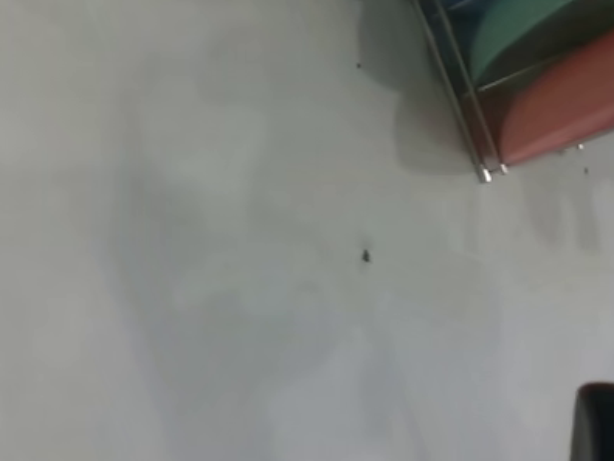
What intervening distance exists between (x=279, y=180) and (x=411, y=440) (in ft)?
0.326

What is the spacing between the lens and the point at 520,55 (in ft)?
1.171

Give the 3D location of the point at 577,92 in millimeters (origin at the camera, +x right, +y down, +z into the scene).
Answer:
(97, -50, 336)

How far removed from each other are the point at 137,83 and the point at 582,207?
0.264m

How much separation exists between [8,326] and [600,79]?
0.212 metres

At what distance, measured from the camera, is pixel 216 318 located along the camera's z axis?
276mm

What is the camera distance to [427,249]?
359 millimetres

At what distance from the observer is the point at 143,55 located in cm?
28.4

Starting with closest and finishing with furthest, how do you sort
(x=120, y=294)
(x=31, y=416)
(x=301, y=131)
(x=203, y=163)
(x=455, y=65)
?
(x=31, y=416)
(x=120, y=294)
(x=203, y=163)
(x=301, y=131)
(x=455, y=65)

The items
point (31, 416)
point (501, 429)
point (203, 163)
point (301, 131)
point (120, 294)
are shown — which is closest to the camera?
point (31, 416)

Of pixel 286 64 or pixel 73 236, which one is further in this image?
pixel 286 64

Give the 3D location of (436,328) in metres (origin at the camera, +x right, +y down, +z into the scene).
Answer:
(0.048, 0.036, 0.350)

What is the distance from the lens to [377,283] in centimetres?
33.2

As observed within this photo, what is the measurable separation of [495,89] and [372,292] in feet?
0.383

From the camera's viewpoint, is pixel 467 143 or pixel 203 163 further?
pixel 467 143

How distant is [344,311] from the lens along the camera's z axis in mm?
316

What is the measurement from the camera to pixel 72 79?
264 mm

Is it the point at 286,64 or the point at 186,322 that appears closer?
the point at 186,322

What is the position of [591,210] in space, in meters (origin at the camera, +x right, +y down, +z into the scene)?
(0.144, -0.010, 0.471)

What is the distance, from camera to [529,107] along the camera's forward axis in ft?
1.164

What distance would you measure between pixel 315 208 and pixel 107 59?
8.5 centimetres

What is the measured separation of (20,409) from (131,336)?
0.036 metres

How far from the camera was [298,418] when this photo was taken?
28.9cm
